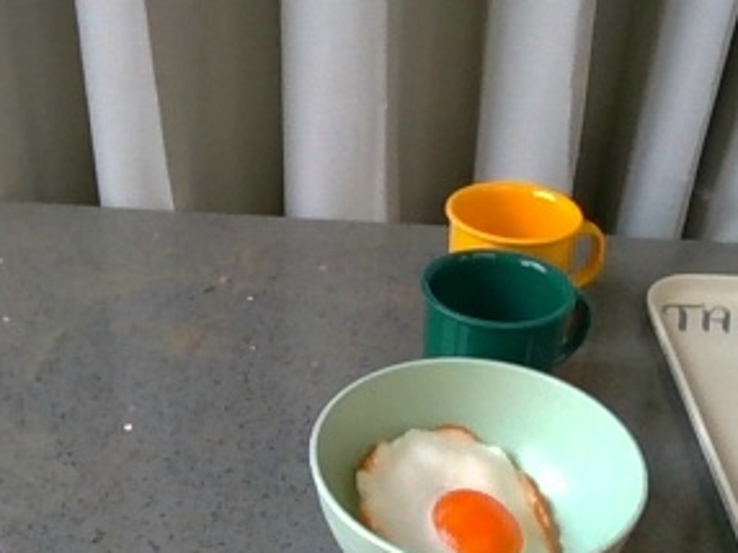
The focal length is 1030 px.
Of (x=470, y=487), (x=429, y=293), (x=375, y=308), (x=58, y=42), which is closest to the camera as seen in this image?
(x=470, y=487)

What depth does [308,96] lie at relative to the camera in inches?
26.45

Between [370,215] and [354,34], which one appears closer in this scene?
[354,34]

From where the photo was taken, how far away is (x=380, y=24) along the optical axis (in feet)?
2.078

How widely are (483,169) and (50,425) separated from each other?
348 mm

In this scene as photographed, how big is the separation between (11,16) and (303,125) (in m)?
0.205

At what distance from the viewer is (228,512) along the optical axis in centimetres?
44.6

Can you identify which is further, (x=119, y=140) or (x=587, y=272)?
(x=119, y=140)

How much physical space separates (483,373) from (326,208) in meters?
0.285

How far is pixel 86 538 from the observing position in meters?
0.429

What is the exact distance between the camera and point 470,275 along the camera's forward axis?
529mm

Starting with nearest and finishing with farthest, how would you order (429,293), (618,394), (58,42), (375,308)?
(429,293)
(618,394)
(375,308)
(58,42)

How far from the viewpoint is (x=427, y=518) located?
41.4 cm

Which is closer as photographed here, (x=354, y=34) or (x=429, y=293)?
(x=429, y=293)

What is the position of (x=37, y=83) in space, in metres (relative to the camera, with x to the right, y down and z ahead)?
(-0.229, -0.132, 0.710)

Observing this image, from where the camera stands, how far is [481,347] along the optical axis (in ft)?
1.562

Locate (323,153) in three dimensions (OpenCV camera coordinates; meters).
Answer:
(-0.031, -0.081, 0.694)

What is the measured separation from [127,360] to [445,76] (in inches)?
11.31

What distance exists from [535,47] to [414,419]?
286 mm

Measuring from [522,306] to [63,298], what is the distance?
0.894 ft

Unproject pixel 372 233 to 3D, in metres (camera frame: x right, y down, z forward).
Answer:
(0.002, -0.028, 0.704)

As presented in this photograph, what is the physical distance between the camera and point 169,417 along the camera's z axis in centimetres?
50.7

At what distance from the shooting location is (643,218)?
71.9 cm
